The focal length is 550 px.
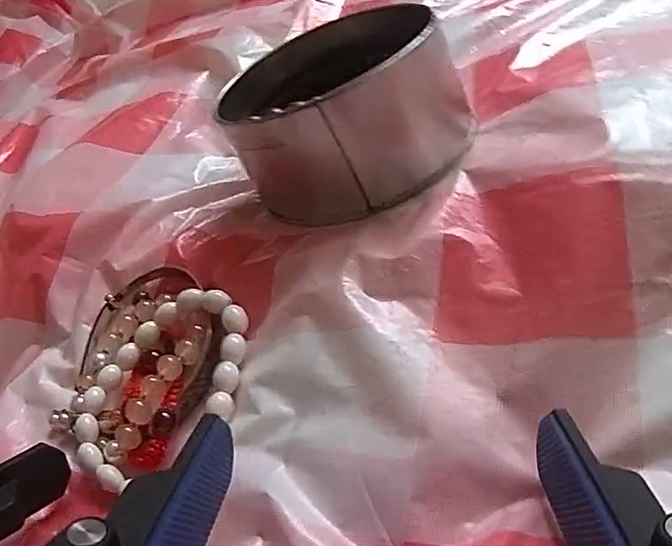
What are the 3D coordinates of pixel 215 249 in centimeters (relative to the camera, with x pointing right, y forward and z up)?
(-4.6, 20.4, 0.9)

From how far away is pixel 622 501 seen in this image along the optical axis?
80 millimetres

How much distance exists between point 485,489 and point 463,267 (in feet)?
0.210

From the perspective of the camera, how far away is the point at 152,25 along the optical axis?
0.494 m

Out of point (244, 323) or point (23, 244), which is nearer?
point (244, 323)

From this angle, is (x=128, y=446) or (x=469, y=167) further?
(x=469, y=167)

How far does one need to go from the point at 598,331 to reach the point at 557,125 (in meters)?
0.086

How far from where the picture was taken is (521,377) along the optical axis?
123mm

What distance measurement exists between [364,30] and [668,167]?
0.491 ft

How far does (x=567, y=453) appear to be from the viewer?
0.095 meters

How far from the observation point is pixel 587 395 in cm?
11.4

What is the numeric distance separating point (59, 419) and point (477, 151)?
6.83 inches

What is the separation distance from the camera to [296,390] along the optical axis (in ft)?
0.483

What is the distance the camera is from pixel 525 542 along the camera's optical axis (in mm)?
98

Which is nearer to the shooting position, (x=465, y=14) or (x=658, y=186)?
(x=658, y=186)

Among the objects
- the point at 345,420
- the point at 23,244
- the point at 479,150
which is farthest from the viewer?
the point at 23,244

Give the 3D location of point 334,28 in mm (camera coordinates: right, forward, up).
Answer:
(-3, 239, 115)

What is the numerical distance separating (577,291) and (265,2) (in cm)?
40.7

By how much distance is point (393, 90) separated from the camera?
174mm

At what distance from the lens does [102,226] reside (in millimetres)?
219

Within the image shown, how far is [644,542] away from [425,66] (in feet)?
0.523

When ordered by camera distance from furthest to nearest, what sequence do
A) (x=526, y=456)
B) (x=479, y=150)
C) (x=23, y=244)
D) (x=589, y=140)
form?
(x=23, y=244) > (x=479, y=150) > (x=589, y=140) > (x=526, y=456)

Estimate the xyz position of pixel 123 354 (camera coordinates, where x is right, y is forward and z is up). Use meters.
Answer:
(-0.073, 0.176, -0.027)
